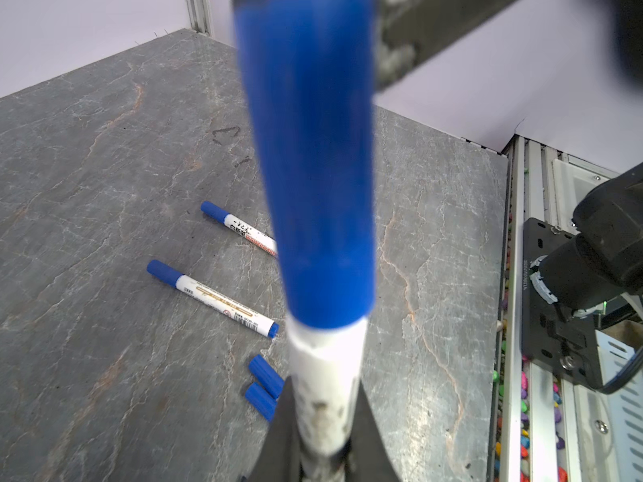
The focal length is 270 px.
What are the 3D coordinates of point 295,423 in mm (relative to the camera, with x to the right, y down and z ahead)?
(-7, 44, 70)

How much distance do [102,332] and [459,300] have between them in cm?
34.4

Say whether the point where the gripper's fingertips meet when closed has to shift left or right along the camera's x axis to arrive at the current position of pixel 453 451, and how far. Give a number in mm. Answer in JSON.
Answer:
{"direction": "right", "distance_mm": 108}

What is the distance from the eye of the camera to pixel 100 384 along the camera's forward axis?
0.687 ft

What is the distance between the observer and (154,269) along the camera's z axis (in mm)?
255

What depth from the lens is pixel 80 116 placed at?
0.376 meters

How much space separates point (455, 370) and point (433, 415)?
0.152 ft

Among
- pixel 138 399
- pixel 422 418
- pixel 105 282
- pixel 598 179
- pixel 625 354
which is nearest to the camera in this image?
pixel 138 399

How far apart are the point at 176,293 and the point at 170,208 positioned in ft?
0.344

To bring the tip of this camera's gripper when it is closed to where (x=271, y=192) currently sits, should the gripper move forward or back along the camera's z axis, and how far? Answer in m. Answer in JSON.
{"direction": "back", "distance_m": 0.060}

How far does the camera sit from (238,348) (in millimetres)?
238

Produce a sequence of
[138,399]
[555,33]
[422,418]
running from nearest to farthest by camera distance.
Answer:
[138,399]
[422,418]
[555,33]

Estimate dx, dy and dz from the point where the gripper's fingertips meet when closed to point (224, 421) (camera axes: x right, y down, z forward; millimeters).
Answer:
(-72, 80, 114)

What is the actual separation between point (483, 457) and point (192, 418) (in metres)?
0.231

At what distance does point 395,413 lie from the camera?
0.229 meters

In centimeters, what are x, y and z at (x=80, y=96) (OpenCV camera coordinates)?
(-36.6, -20.5, 40.1)

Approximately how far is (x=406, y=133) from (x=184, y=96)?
1.232 feet

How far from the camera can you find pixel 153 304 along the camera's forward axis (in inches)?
9.78

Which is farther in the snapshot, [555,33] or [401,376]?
[555,33]

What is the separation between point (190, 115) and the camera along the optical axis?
41.1cm

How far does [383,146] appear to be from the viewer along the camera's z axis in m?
0.438

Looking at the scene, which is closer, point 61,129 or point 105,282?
point 105,282

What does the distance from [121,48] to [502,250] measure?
718 millimetres

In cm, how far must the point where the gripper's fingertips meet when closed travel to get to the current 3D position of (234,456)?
15.4

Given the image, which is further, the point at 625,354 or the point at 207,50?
the point at 207,50

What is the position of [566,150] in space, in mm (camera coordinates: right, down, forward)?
(455, -158, 511)

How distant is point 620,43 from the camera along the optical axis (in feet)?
1.315
